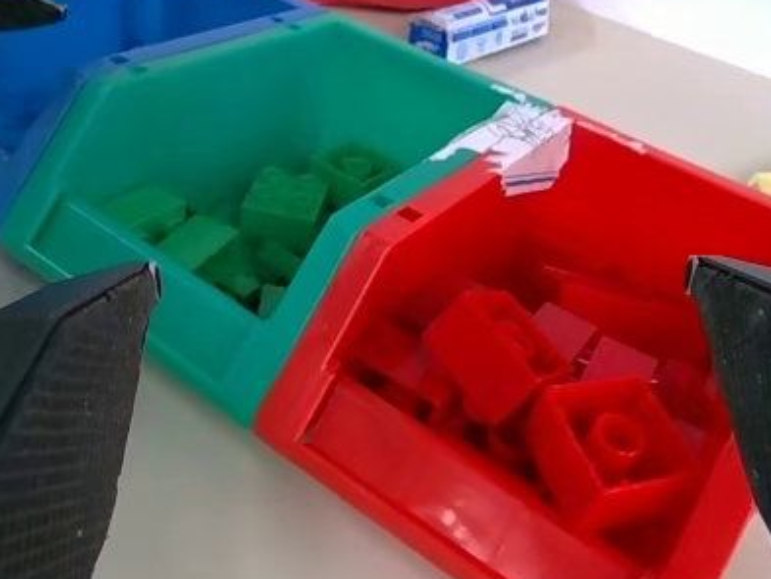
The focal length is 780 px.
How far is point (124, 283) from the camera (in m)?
0.092
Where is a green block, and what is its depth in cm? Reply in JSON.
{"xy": [150, 209], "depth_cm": 28.5}
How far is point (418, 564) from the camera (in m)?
0.223
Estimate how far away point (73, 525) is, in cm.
7.4
